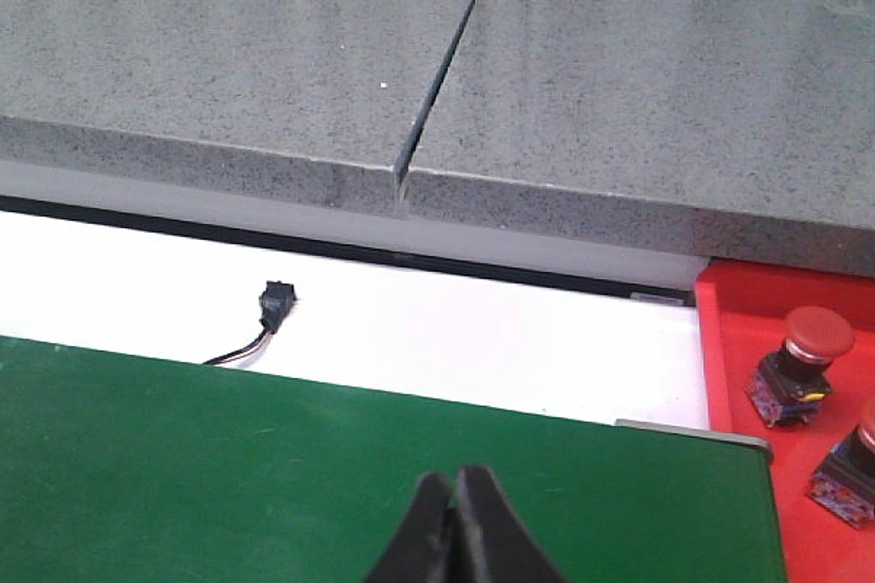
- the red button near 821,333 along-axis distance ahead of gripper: 28 cm
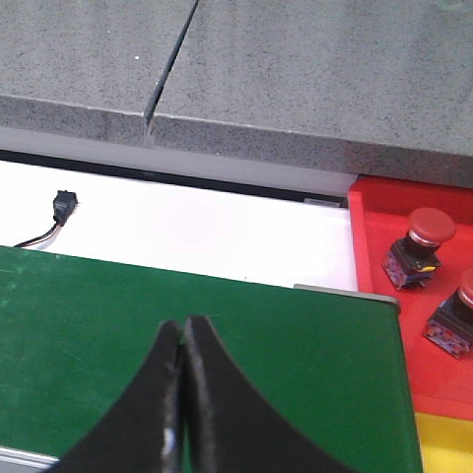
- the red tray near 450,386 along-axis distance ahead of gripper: 22 cm
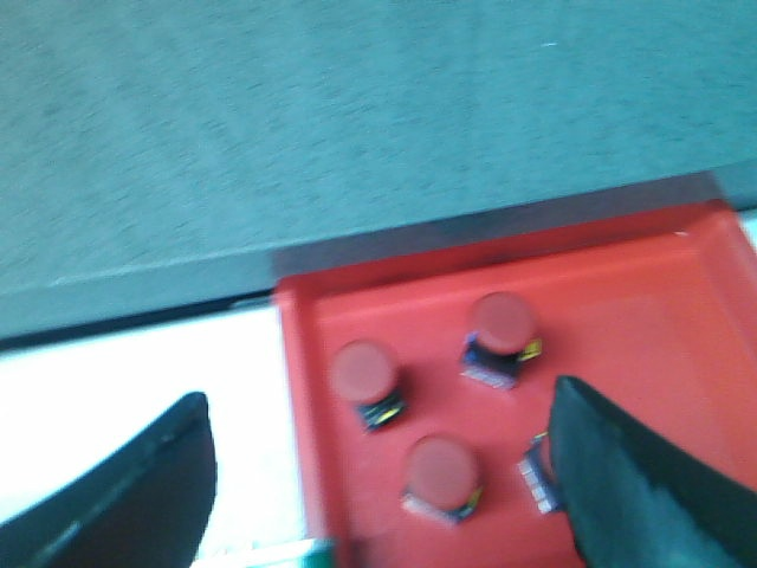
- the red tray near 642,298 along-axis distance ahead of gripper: 29 cm
